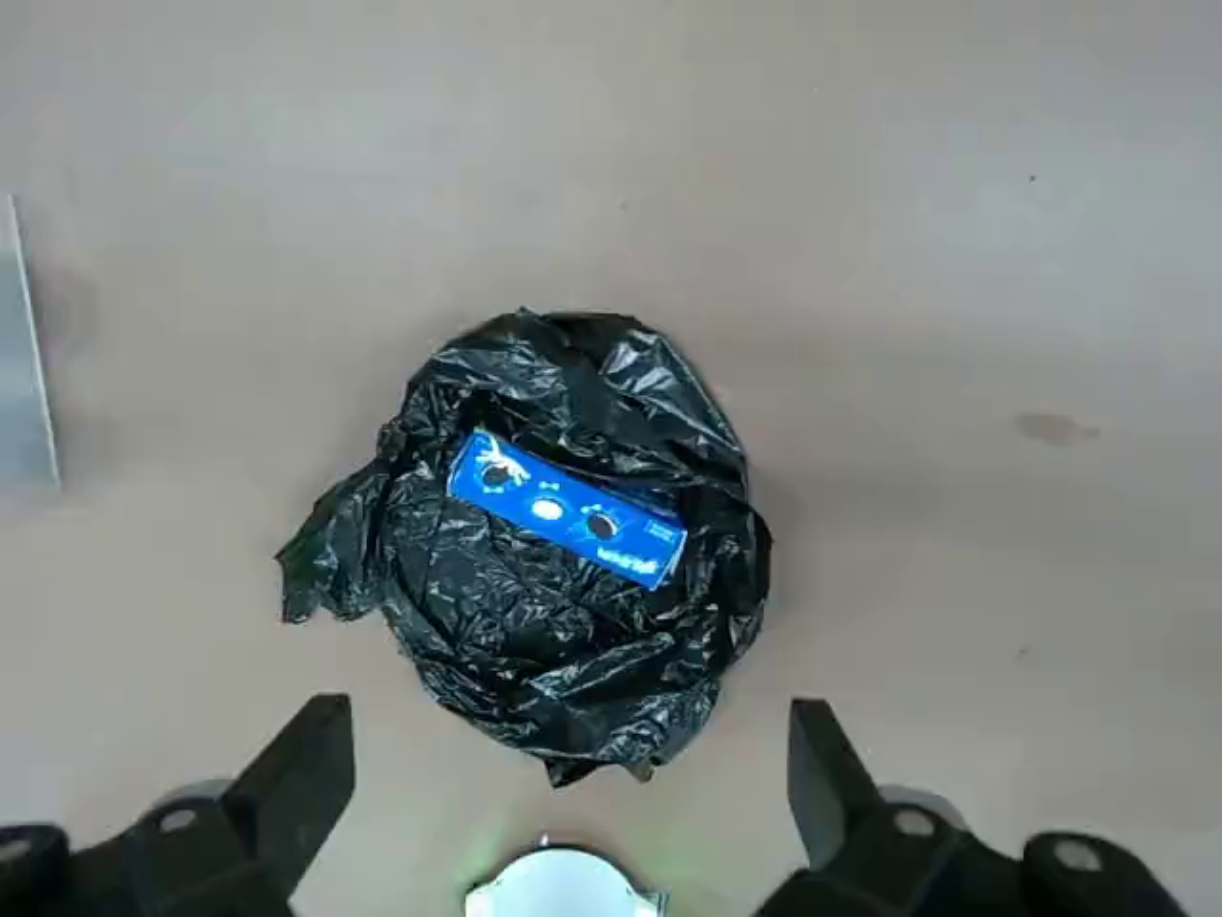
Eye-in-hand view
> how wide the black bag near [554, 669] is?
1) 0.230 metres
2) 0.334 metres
2
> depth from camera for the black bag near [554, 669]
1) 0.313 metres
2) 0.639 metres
2
